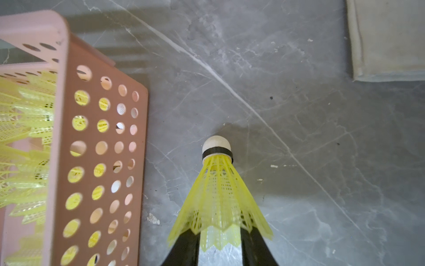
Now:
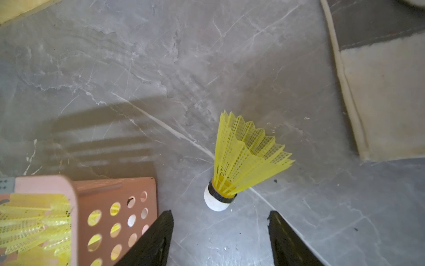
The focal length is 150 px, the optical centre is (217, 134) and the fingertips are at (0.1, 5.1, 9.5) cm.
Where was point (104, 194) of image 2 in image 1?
[95, 58]
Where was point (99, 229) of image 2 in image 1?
[87, 87]
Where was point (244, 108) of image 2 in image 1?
[250, 26]
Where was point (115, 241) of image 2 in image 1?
[102, 114]
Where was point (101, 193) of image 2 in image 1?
[92, 54]
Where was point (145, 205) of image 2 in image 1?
[136, 106]
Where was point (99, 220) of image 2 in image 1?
[88, 79]
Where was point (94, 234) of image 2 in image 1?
[82, 89]
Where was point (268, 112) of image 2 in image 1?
[273, 31]
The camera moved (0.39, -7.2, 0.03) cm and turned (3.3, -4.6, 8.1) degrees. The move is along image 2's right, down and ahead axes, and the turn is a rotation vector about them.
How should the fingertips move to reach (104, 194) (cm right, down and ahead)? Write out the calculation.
In image 1: (95, 58)
Lens distortion: small
Without the rotation = (95, 58) rotated by (-3.3, 4.6, -8.1) degrees = (108, 88)
Parallax in y = 88 - 194 = -106 px
Pixels from centre = 88 - 134 = -46 px
Depth = (focal length · move down - pixels from centre · move ahead) / parallax = (150 · (-7.2) - (-46) · 0.03) / (-106) = (-1080 - (-1.38)) / (-106) = -1078.62 / (-106) = 10.2 cm
Right of the camera ≈ -7.7 cm
Down from the camera ≈ 3.9 cm
Offset = (right, down, depth) - fingertips = (-7.7, 3.9, 10.2) - (0.1, 5.1, 9.5) = (-7.8, -1.2, 0.7) cm
Would the fingertips close on that exact spot? no
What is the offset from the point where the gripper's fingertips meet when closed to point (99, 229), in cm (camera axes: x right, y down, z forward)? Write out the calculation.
In image 1: (87, 87)
Lens distortion: small, but non-square pixels can throw off triangulation
Depth ≈ 10.4 cm
Right of the camera ≈ -8.3 cm
Down from the camera ≈ 6.2 cm
Offset = (right, down, depth) - fingertips = (-8.3, 6.2, 10.4) - (0.1, 5.1, 9.5) = (-8.4, 1.1, 0.9) cm
Would the fingertips close on that exact spot? no
